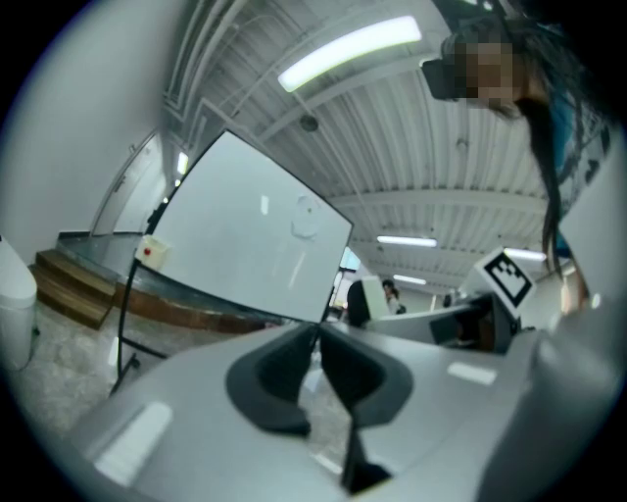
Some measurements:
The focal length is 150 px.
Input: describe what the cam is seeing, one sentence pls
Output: A fisheye view over a black two-jaw gripper shows a room with a framed whiteboard, wooden steps on the left, strip lights on the ceiling and a person leaning in at the upper right.
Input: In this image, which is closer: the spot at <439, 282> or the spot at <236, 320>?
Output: The spot at <236, 320> is closer.
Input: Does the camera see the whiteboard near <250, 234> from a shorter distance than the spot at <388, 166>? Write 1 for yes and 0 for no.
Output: 1
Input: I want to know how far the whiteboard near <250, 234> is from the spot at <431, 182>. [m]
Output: The distance is about 2.43 metres.
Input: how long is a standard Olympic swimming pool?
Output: 50 metres
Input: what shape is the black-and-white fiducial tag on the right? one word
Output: Square
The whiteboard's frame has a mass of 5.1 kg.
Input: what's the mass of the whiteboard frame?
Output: 5.1 kg
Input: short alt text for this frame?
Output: Fisheye gripper view of an indoor workspace
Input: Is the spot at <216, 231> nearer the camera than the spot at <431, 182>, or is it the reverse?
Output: Should be the spot at <216, 231>.
